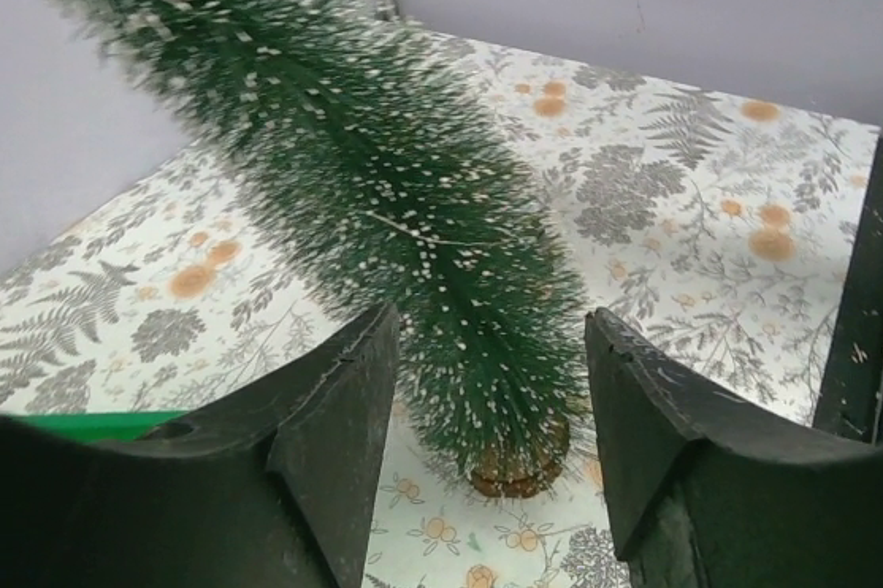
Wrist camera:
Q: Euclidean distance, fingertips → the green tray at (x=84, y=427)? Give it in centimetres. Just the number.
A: 37.7
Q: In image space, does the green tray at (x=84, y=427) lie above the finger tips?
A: no
